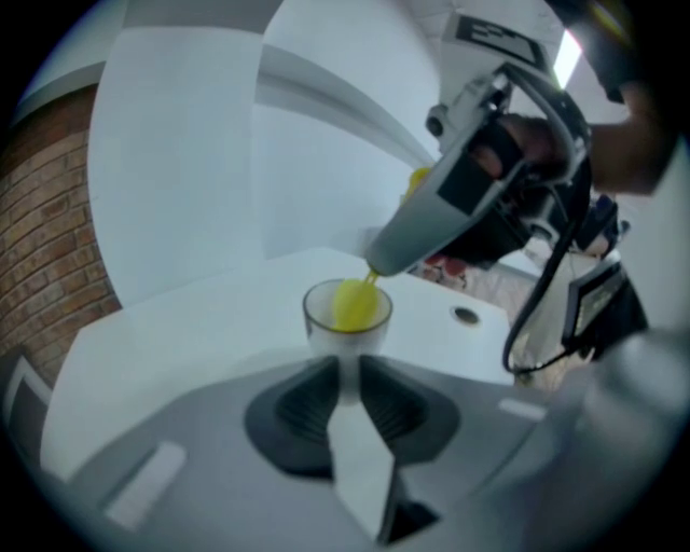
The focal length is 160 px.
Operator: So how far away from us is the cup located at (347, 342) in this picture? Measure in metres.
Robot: Approx. 0.106 m.
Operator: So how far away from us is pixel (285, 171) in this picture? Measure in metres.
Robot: Approx. 0.550 m.
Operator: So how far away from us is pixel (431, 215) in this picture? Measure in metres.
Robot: Approx. 0.063 m.
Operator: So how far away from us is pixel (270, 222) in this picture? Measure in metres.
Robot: Approx. 0.584 m.
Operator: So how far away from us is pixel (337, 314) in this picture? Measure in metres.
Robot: Approx. 0.107 m.
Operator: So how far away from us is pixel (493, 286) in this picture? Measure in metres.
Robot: Approx. 1.921 m.
